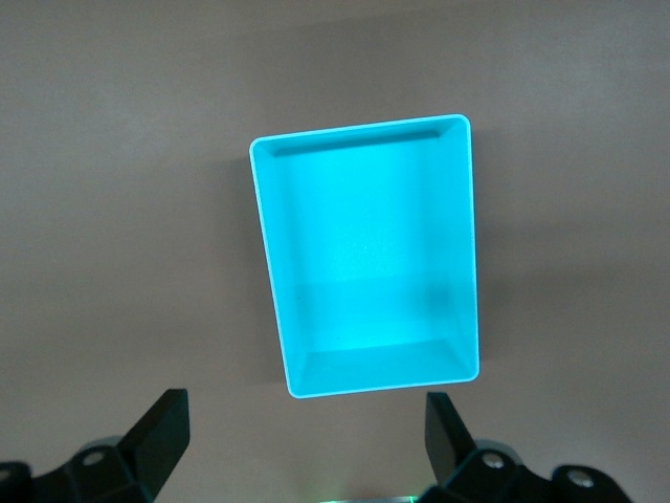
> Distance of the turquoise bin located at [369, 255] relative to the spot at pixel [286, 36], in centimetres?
Straight line: 29.9 centimetres.
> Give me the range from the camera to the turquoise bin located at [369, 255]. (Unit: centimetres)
Close to 55.9 centimetres.
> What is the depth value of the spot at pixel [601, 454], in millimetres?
Close to 627 millimetres.
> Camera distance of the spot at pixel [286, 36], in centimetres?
Its depth is about 50.3 centimetres.
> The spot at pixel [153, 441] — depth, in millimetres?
Approximately 121 millimetres.
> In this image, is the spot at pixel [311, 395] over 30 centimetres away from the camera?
Yes.
